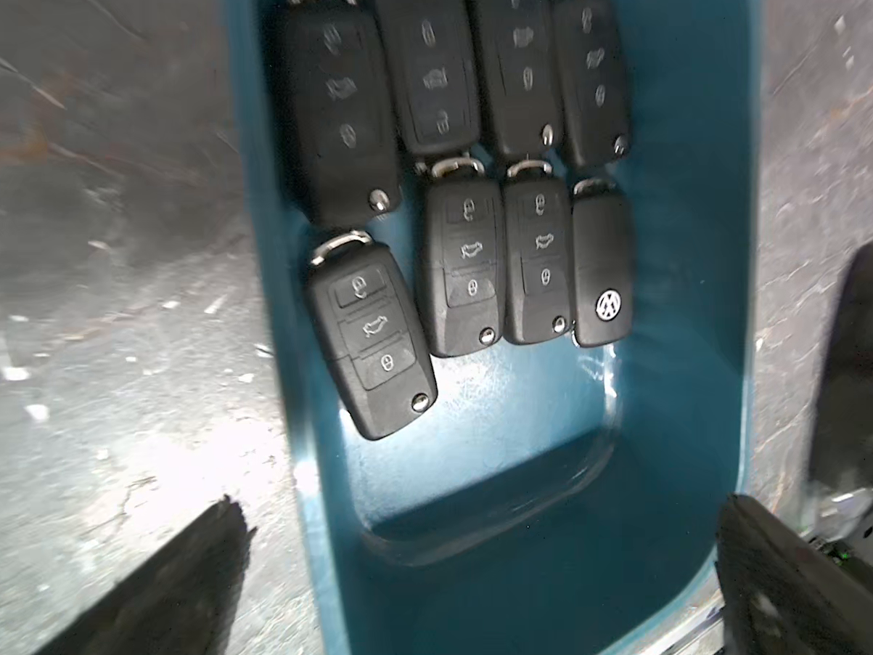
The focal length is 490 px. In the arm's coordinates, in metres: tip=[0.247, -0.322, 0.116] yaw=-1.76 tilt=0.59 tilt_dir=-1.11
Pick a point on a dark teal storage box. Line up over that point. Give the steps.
Dark teal storage box: at (509, 534)
Where the gripper would land: (367, 388)
Error right in the picture ~ 0.061 m
Error up in the picture ~ -0.076 m
Picture right, in the arm's axes = (cos(yaw), sin(yaw)) = (cos(-1.76), sin(-1.76)) = (-0.188, -0.982)
Picture up, in the arm's axes = (-sin(yaw), cos(yaw)) = (0.982, -0.188)
Move = error right * picture right + error up * picture up = 0.061 * (-0.188, -0.982) + (-0.076) * (0.982, -0.188) = (-0.086, -0.046) m
New position = tip + move = (0.247, -0.322) + (-0.086, -0.046) = (0.161, -0.368) m
Distance to move = sqrt((-0.086)**2 + (-0.046)**2) = 0.098 m
Lined up before the move (within 0.02 m)? 0.098 >= 0.02, so no
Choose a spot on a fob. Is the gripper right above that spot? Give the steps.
Fob: at (369, 328)
Where the gripper would land: (367, 388)
Error right in the picture ~ 0.001 m
Error up in the picture ~ 0.020 m
Picture right, in the arm's axes = (cos(yaw), sin(yaw)) = (cos(-1.76), sin(-1.76)) = (-0.188, -0.982)
Picture up, in the arm's axes = (-sin(yaw), cos(yaw)) = (0.982, -0.188)
Move = error right * picture right + error up * picture up = 0.001 * (-0.188, -0.982) + 0.020 * (0.982, -0.188) = (0.019, -0.005) m
New position = tip + move = (0.247, -0.322) + (0.019, -0.005) = (0.266, -0.327) m
Distance to move = sqrt(0.019**2 + (-0.005)**2) = 0.01965 m
Lined up (within 0.02 m)? 0.01965 < 0.02, so yes
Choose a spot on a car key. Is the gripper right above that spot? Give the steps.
Car key: at (533, 195)
Where the gripper would land: (367, 388)
Error right in the picture ~ 0.066 m
Error up in the picture ~ 0.061 m
Picture right, in the arm's axes = (cos(yaw), sin(yaw)) = (cos(-1.76), sin(-1.76)) = (-0.188, -0.982)
Picture up, in the arm's axes = (-sin(yaw), cos(yaw)) = (0.982, -0.188)
Move = error right * picture right + error up * picture up = 0.066 * (-0.188, -0.982) + 0.061 * (0.982, -0.188) = (0.047, -0.076) m
New position = tip + move = (0.247, -0.322) + (0.047, -0.076) = (0.294, -0.398) m
Distance to move = sqrt(0.047**2 + (-0.076)**2) = 0.089 m
Lined up (within 0.02 m)? 0.089 >= 0.02, so no
